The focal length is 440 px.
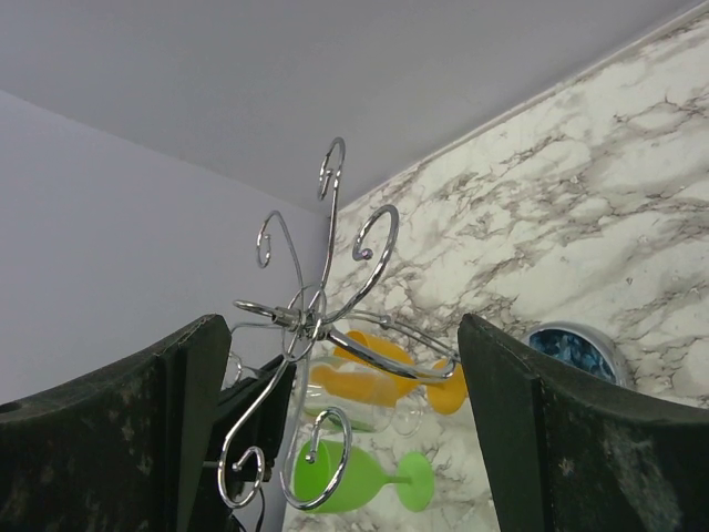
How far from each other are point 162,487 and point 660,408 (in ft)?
0.337

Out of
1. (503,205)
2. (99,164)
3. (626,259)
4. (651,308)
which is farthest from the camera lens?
(99,164)

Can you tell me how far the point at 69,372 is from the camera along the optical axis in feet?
2.368

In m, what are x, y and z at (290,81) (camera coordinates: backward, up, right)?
(-0.665, 0.289, -0.103)

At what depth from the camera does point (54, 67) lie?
2.252 ft

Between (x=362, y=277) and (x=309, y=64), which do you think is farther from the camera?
(x=362, y=277)

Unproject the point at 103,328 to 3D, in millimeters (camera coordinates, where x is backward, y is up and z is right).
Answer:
(-765, -106, -452)

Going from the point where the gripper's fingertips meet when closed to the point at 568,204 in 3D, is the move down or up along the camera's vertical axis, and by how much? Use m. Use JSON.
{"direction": "up", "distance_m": 0.098}

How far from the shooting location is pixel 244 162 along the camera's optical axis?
0.901 m

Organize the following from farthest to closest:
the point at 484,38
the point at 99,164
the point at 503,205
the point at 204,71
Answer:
the point at 99,164, the point at 204,71, the point at 503,205, the point at 484,38

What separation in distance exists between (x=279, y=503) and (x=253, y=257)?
0.514 m

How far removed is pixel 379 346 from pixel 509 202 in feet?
0.909

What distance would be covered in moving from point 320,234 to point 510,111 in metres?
0.552

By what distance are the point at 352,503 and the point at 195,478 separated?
0.447 m

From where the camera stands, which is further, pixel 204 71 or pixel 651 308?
pixel 204 71

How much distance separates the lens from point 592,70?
55.4cm

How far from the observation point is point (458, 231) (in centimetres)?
67.2

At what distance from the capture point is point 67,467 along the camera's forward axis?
6.8 cm

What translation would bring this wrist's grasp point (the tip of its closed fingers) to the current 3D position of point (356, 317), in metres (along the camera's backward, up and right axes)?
(-0.681, -0.073, 0.002)

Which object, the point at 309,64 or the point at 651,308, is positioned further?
the point at 309,64

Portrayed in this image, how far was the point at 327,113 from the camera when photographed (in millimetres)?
727

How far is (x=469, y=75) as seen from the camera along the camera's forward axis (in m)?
0.614

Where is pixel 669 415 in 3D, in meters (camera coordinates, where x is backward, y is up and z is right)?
(-0.062, -0.021, 0.045)

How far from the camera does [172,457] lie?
10.5 centimetres

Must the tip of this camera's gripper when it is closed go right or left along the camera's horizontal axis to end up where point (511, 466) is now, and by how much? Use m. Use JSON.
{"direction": "right", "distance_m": 0.041}

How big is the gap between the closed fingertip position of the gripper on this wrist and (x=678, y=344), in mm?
384

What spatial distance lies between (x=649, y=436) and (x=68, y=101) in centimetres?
96.0
